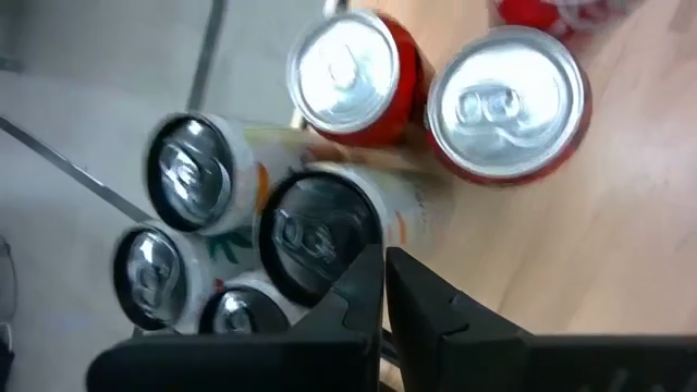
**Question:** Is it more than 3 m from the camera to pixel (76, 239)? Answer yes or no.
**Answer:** no

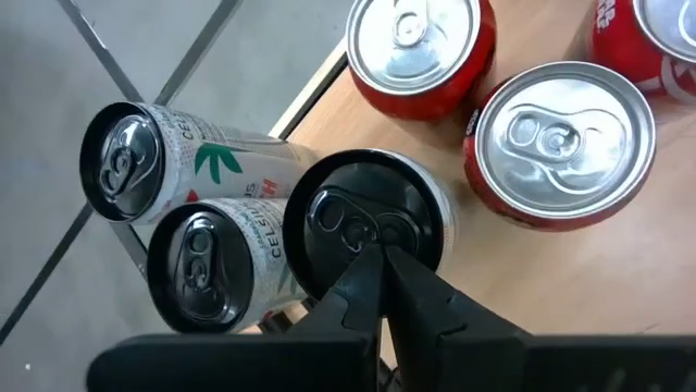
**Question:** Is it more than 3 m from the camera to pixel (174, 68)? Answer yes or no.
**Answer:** no

